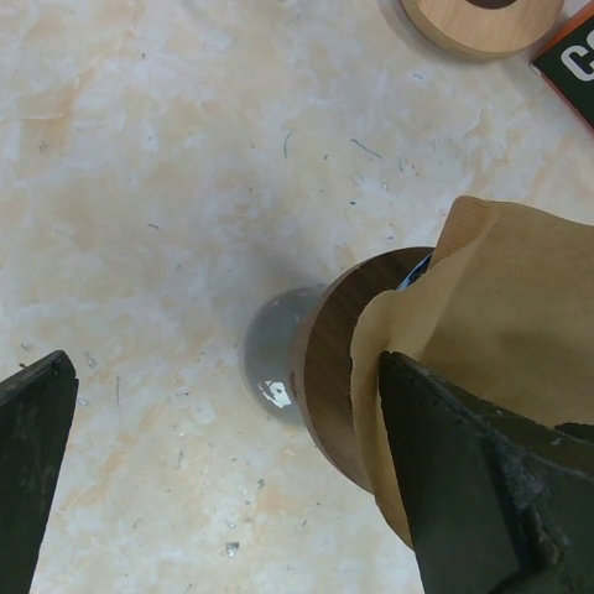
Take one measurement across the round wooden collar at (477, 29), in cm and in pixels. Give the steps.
Actual span ≈ 8.9 cm
Opposite edges: (420, 29), (548, 29)
Span in the image = 548 - 420 = 128 px
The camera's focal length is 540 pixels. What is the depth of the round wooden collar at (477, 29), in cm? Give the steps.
Depth = focal length × actual span / span in the image = 540 × 8.9 / 128 = 37.5 cm
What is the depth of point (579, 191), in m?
0.382
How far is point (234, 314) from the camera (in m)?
0.340
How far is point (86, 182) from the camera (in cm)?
33.2
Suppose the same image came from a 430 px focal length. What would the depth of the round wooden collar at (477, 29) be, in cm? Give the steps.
Depth = focal length × actual span / span in the image = 430 × 8.9 / 128 = 29.9 cm
